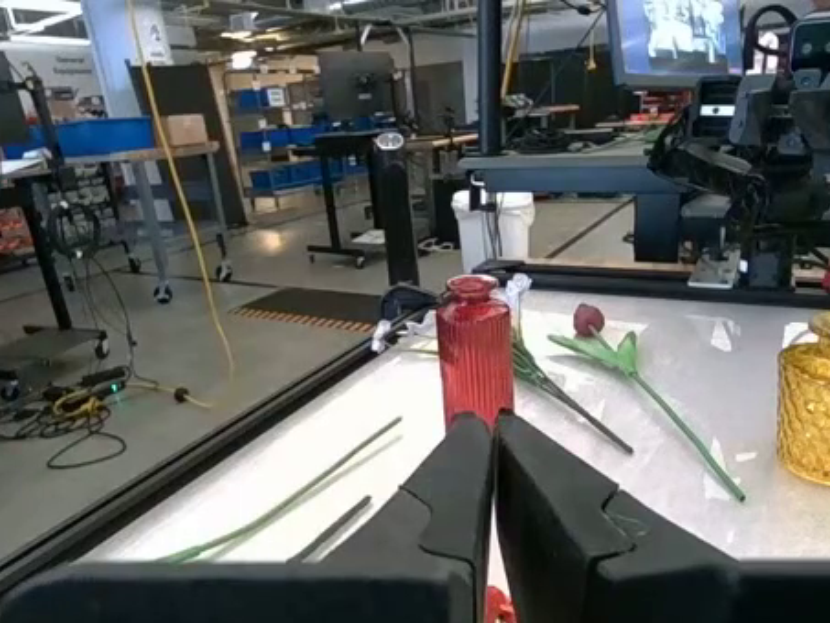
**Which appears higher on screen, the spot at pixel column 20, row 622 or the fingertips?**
The fingertips

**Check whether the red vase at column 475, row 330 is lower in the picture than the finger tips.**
No

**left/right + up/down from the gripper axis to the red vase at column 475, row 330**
1.3 centimetres right and 7.4 centimetres down

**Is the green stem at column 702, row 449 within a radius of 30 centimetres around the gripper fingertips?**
No

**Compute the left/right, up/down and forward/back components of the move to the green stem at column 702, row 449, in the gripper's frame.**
17.4 centimetres right, 16.0 centimetres down and 26.5 centimetres forward

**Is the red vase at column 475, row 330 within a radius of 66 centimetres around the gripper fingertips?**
Yes

